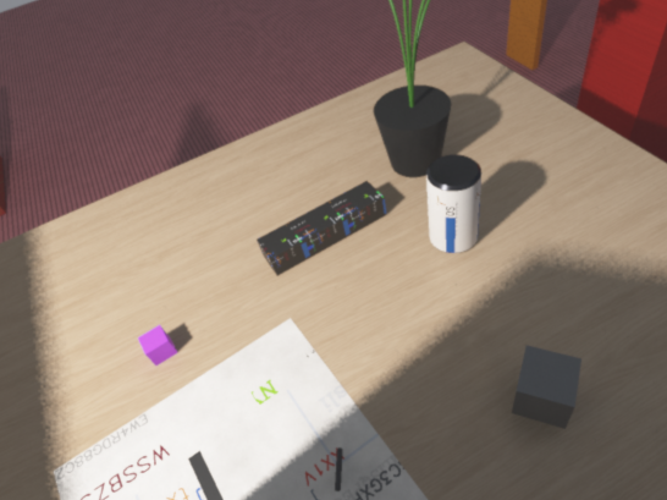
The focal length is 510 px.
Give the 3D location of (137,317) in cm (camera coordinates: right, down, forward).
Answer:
(-27.1, 9.3, 71.0)

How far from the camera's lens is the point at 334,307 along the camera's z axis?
661 millimetres

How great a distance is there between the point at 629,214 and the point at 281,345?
49.6 centimetres

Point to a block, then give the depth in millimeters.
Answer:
[158,345], 634 millimeters

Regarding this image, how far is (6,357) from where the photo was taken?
0.705 meters

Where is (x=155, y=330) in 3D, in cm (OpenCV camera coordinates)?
(-22.5, 10.2, 65.0)

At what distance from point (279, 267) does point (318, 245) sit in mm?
63

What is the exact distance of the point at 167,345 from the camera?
0.640m

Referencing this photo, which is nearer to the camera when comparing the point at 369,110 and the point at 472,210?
the point at 472,210

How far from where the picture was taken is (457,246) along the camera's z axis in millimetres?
667

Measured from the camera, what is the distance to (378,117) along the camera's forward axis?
741mm

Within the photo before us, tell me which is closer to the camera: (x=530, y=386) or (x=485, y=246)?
(x=530, y=386)

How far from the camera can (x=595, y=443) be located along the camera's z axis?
0.494 metres

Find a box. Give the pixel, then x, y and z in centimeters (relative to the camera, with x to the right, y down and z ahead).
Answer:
[321, 227], at (-1.6, -3.1, 70.4)

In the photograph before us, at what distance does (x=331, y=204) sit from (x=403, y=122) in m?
0.155

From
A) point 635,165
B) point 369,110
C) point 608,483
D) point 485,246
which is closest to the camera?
point 608,483

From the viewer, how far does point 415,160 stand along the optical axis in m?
0.762

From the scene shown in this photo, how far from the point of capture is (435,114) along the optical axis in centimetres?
72.3

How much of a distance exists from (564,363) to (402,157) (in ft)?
1.271

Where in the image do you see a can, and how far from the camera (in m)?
(453,202), 0.608 m
